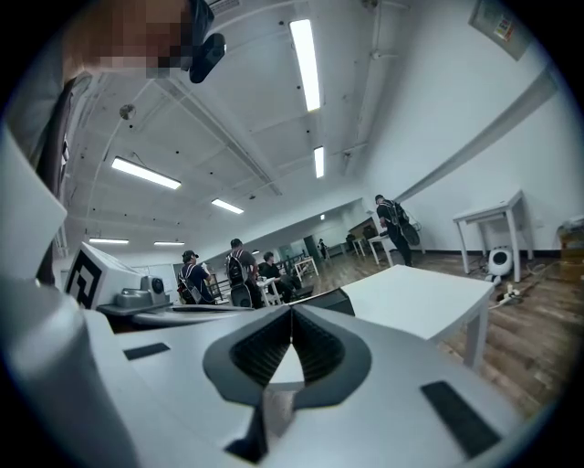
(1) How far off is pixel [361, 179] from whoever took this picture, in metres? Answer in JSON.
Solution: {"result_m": 4.047}
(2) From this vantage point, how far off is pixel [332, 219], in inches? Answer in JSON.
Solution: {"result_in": 233.7}
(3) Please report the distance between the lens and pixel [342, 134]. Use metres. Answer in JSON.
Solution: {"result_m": 2.710}
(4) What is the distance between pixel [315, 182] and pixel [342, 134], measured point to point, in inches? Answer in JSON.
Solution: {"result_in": 81.0}
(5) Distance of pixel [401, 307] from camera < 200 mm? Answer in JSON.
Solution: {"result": false}
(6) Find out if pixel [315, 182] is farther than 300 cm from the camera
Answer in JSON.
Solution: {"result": true}
